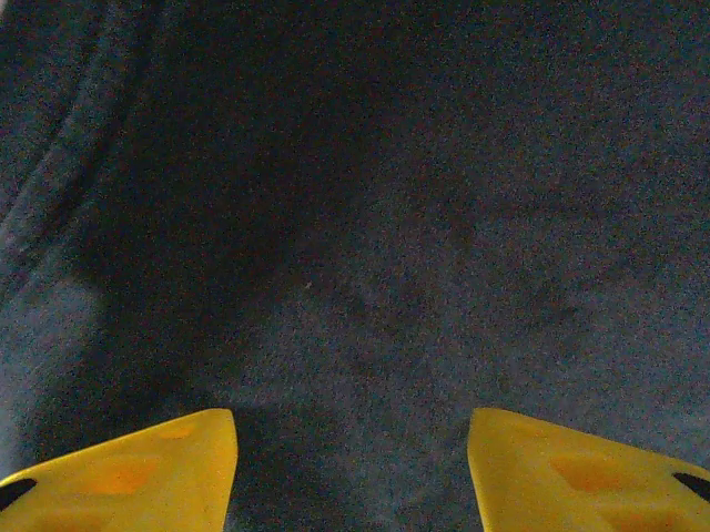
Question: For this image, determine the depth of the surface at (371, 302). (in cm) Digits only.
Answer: 12.8

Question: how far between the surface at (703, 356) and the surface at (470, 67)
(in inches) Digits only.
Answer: 7.1

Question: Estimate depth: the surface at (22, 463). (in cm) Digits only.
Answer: 11.4

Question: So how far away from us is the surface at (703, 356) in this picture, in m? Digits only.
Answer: 0.195

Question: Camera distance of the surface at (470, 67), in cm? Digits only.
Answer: 11.0

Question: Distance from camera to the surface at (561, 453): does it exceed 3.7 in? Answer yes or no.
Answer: no

